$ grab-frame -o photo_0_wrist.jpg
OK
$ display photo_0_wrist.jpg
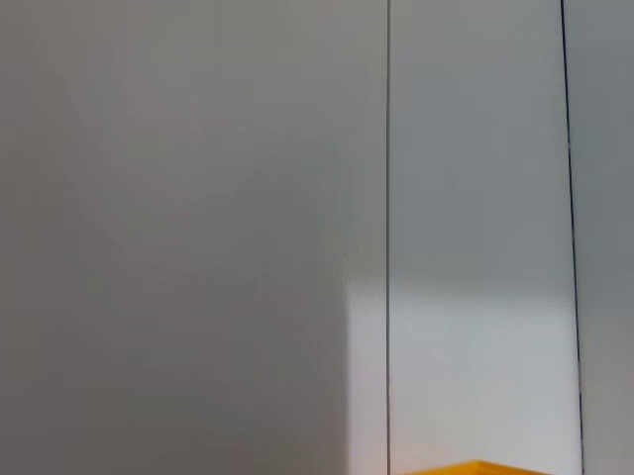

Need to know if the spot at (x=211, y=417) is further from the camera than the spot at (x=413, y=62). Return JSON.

{"answer": false}

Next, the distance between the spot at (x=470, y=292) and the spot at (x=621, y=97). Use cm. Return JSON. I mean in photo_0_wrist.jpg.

{"answer_cm": 37.5}

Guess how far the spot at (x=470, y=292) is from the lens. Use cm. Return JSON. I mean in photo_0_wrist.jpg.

{"answer_cm": 67.0}

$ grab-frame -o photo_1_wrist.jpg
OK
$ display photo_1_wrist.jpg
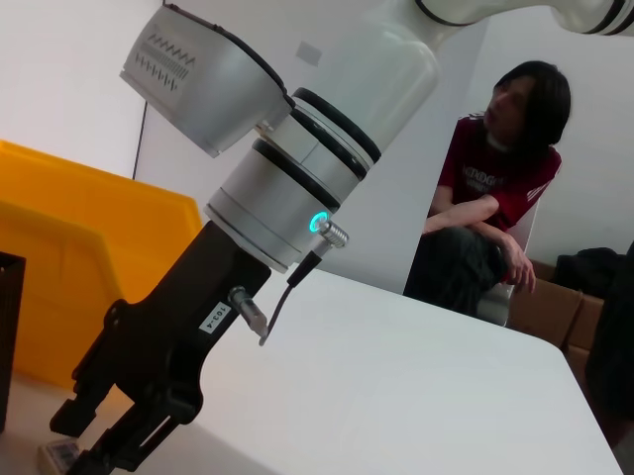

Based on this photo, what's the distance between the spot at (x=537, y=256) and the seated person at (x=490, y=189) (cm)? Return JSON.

{"answer_cm": 127.7}

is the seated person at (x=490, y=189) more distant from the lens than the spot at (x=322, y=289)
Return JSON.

{"answer": true}

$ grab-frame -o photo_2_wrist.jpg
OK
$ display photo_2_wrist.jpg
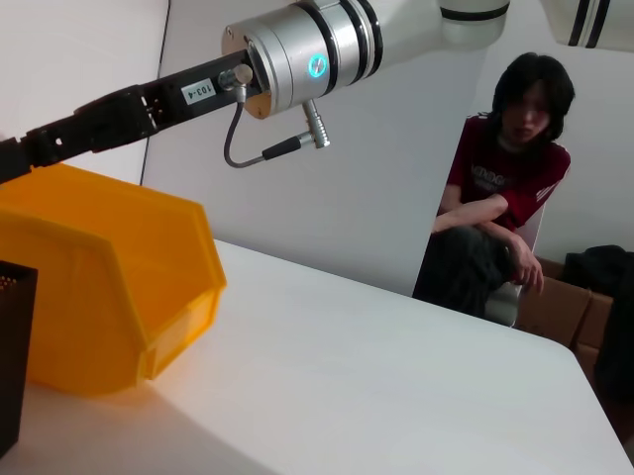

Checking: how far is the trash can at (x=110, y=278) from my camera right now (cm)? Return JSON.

{"answer_cm": 36.9}

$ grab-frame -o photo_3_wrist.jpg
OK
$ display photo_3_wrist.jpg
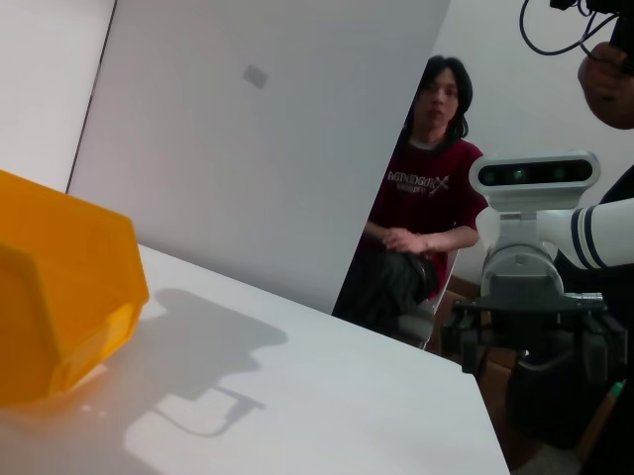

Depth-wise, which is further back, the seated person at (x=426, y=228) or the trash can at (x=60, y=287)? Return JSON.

{"answer": "seated person"}

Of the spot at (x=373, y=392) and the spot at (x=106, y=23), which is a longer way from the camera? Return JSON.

{"answer": "spot at (x=106, y=23)"}

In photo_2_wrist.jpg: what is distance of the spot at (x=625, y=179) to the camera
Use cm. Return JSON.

{"answer_cm": 275.3}

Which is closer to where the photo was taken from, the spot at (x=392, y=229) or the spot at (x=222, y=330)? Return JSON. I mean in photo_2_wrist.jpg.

{"answer": "spot at (x=222, y=330)"}

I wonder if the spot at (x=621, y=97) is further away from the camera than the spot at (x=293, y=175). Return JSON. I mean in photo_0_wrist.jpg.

{"answer": true}

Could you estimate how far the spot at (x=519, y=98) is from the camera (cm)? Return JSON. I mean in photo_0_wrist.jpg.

{"answer_cm": 76.4}

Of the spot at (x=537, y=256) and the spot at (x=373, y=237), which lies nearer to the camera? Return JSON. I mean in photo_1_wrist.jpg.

{"answer": "spot at (x=373, y=237)"}

